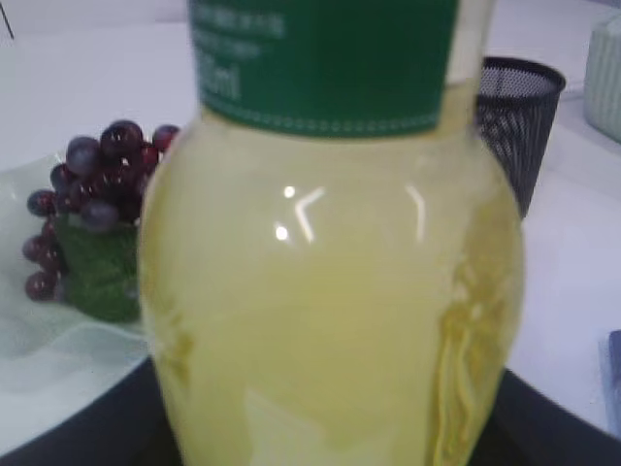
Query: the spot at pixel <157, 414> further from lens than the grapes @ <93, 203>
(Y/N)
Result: N
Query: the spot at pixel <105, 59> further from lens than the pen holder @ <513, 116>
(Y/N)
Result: Y
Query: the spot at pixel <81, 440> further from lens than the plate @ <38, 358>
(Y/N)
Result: N
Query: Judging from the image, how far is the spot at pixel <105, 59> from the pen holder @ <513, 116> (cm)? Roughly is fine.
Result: 61 cm
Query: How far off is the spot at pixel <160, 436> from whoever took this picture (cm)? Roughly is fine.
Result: 7 cm
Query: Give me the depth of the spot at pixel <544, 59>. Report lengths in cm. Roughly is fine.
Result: 64 cm
